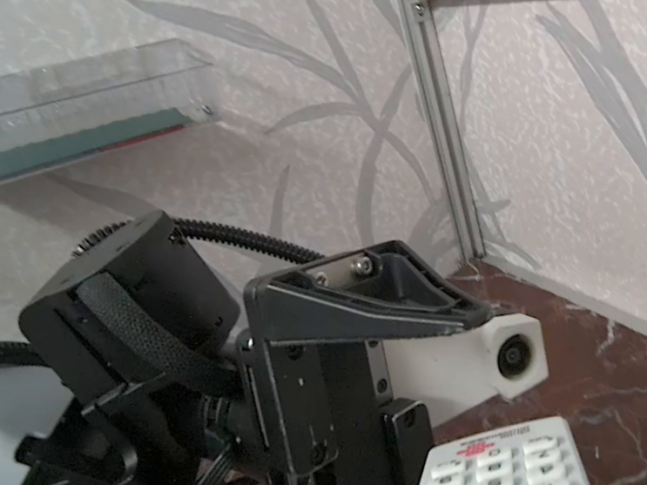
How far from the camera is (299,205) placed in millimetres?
843

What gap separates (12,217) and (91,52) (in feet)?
0.593

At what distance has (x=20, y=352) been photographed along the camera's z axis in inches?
12.13

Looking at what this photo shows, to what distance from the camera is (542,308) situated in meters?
0.716

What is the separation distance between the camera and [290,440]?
22.9cm

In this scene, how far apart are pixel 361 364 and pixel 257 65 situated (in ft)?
1.947

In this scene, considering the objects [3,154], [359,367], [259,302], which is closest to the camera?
[259,302]

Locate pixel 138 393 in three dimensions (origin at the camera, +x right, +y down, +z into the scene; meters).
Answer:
(-0.072, 0.059, 0.288)

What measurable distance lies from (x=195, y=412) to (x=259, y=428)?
70 millimetres

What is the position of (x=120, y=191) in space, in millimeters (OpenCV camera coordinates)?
(-213, -56, 769)

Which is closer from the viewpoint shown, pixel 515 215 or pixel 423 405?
pixel 423 405

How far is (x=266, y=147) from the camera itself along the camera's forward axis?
812mm

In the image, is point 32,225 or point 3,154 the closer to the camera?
point 3,154

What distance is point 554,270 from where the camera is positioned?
2.564 feet

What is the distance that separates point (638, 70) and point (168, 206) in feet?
1.843

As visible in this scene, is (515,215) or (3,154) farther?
(515,215)

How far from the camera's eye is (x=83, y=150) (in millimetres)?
641

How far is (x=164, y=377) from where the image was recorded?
0.929 ft

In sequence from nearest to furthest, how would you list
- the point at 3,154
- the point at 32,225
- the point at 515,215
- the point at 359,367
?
the point at 359,367
the point at 3,154
the point at 32,225
the point at 515,215

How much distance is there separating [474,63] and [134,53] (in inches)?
15.67

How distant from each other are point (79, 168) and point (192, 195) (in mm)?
116

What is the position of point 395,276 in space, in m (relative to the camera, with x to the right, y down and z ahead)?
(0.030, 0.013, 0.239)

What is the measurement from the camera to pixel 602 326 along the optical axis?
2.116 ft
